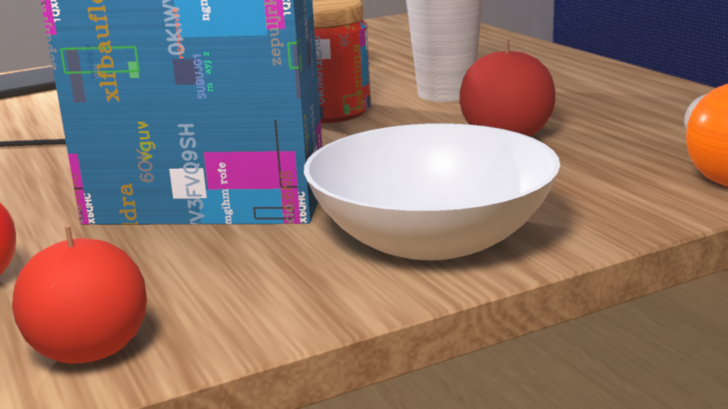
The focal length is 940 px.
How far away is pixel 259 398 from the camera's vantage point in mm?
442

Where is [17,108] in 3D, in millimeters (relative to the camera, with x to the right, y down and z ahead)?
(-323, -90, 877)

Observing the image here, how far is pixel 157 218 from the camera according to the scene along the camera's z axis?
1.966 ft

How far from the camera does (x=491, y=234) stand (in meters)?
0.502

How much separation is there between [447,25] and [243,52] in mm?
290

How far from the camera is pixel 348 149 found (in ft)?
1.950

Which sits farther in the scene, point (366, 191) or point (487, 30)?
point (487, 30)

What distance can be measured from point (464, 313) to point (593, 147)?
26.6 centimetres

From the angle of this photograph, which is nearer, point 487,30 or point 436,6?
point 436,6

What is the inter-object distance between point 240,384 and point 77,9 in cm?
25.6

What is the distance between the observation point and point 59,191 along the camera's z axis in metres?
0.666

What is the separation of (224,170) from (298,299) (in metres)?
0.122

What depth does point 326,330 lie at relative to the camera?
1.528 ft

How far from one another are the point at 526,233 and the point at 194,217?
0.208 m

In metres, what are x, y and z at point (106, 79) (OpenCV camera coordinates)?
(-0.155, -0.075, 0.567)

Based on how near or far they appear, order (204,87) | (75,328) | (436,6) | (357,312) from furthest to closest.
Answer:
(436,6), (204,87), (357,312), (75,328)

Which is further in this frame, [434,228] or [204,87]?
[204,87]

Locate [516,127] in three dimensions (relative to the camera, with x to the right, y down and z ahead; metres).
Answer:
(0.112, -0.057, 0.692)

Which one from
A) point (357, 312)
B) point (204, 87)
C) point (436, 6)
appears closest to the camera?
point (357, 312)

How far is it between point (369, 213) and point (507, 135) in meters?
0.140

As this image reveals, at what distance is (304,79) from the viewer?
1.874 feet

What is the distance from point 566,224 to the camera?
0.571 m

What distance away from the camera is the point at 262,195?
58.6 cm
